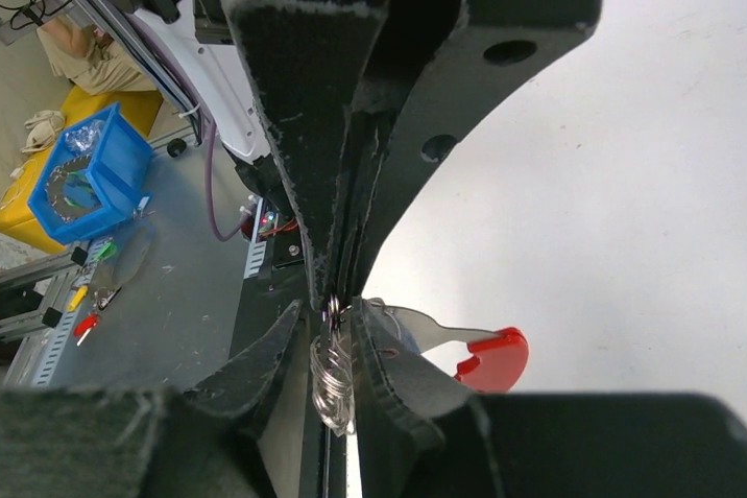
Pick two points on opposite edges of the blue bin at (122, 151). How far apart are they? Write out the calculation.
True span: about 24.2 cm
Edge pixels: (33, 213), (147, 144)
Apparent span = sqrt((147 - 33)^2 + (213 - 144)^2) = 133 px
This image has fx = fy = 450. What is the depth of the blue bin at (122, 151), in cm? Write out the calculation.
Distance from the camera = focal length * true span / apparent span = 450 * 24.2 / 133 = 81.9 cm
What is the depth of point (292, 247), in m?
0.581
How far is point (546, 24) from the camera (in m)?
0.064
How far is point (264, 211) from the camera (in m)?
0.648
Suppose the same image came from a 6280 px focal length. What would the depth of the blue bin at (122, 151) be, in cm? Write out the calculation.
Distance from the camera = focal length * true span / apparent span = 6280 * 24.2 / 133 = 1142.7 cm
